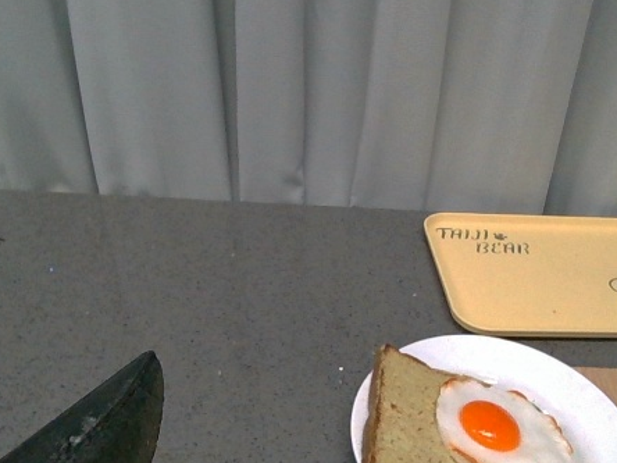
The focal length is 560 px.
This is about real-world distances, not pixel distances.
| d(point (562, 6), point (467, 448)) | 48 cm |
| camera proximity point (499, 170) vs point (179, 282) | Point (179, 282) |
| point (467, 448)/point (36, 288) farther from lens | Point (36, 288) |
